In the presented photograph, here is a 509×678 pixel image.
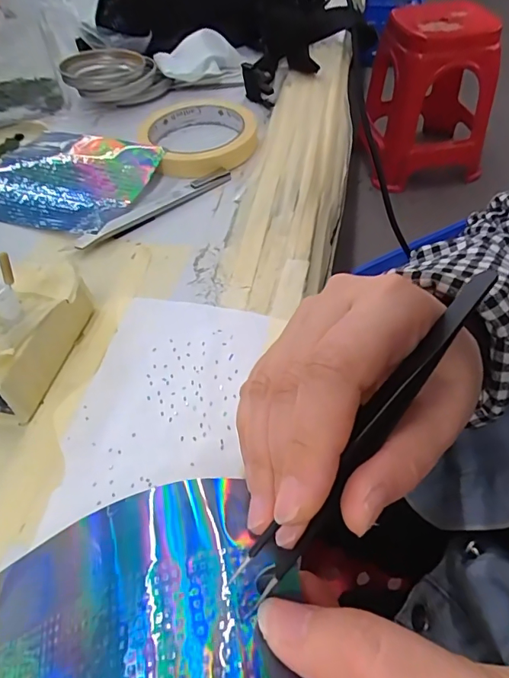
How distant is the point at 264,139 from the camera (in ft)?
1.209

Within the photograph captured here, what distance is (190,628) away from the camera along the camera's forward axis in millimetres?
129

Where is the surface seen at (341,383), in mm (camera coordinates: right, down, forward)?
(25, 13, 128)

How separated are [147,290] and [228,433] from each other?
0.372ft

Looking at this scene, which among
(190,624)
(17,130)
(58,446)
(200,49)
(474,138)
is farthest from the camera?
(474,138)

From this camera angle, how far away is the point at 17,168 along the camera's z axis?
13.92 inches

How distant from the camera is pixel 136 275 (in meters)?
0.289

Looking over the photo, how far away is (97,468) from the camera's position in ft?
0.680

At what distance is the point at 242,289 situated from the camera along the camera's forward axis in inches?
10.76

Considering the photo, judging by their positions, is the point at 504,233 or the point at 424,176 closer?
the point at 504,233

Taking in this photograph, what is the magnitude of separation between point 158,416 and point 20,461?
6.6cm

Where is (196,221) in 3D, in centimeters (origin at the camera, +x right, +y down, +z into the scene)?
(-4.1, -8.3, 31.9)

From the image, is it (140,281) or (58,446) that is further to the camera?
(140,281)

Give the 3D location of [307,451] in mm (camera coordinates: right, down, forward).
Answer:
(15, 31, 126)

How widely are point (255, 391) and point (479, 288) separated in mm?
86

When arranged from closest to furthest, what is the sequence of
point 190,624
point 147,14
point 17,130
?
point 190,624
point 17,130
point 147,14

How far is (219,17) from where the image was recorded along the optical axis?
45.2cm

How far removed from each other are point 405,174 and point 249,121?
1.360 m

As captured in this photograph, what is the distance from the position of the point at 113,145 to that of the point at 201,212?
0.356 feet

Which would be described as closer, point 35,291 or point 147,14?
point 35,291

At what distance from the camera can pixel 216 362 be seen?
0.239 meters

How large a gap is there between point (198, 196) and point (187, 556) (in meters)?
0.259

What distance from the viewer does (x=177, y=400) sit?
0.745ft
